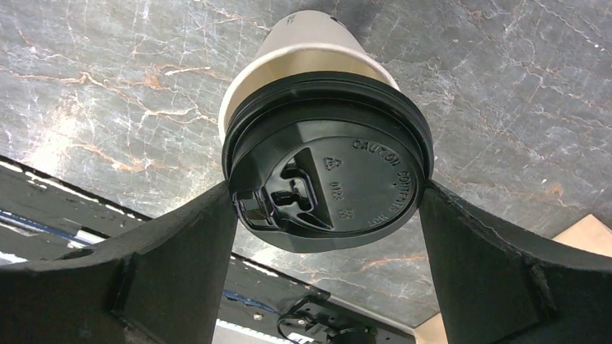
the black lid near (329, 167) fingertip range: 1.8 cm.
